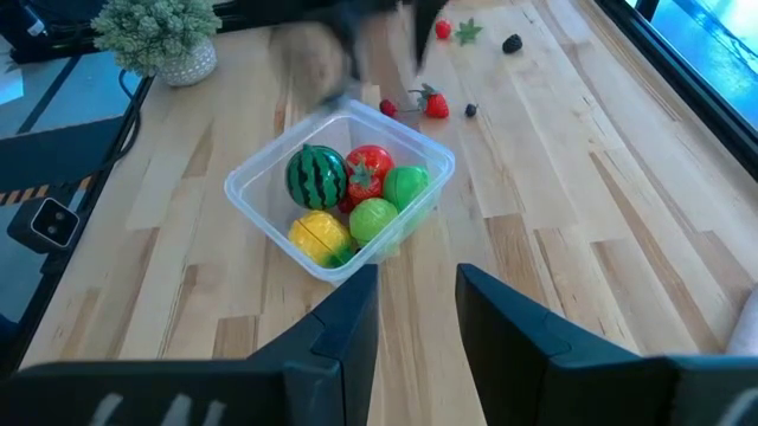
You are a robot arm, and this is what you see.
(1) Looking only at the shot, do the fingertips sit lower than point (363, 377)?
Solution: no
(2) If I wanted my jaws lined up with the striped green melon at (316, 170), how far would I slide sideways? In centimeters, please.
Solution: left 7.9
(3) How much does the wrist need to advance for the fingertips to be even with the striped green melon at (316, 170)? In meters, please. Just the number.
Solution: 0.267
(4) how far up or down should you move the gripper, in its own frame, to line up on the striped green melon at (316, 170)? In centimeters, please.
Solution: down 3.8
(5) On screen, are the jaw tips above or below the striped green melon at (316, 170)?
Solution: below
